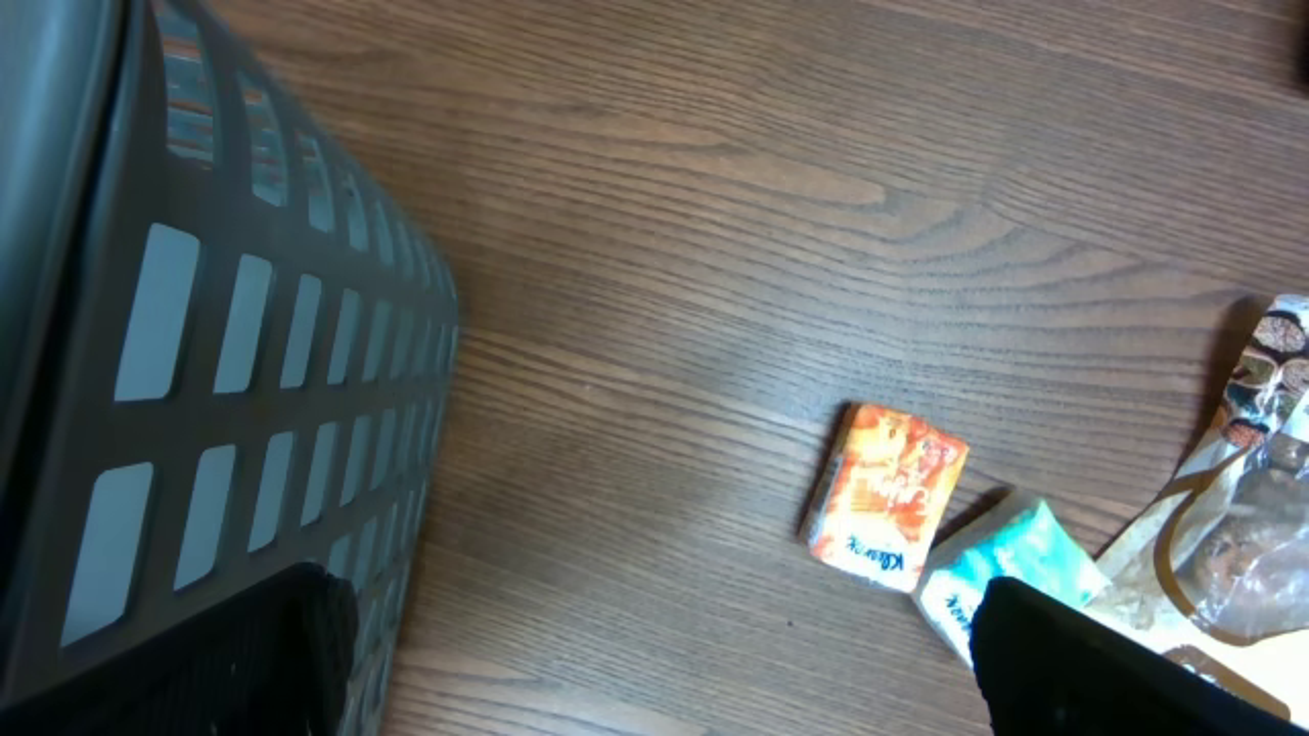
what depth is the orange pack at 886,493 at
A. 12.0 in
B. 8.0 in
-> A
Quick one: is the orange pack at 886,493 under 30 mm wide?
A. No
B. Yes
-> A
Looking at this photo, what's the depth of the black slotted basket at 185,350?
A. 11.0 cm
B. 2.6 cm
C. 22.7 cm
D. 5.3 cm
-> A
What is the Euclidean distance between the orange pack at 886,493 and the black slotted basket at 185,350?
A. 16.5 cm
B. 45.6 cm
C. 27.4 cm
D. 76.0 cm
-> C
